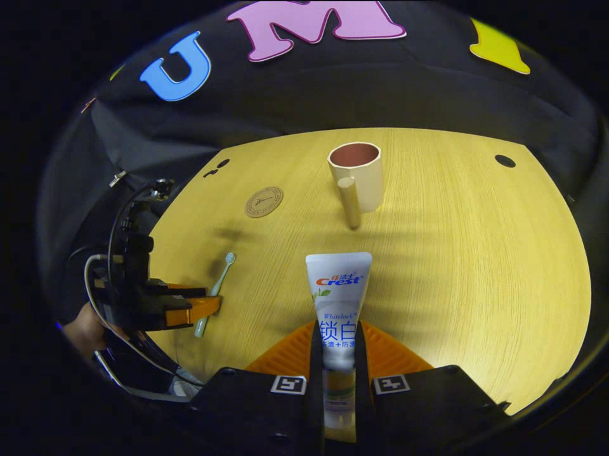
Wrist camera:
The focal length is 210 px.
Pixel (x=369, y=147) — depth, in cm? 27.8 centimeters
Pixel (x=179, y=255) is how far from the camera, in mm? 444 millimeters
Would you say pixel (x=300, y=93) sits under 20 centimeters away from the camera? no
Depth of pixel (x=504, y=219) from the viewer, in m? 0.209 meters
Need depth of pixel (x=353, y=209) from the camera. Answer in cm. 26.0 centimeters
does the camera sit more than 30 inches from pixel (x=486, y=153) no
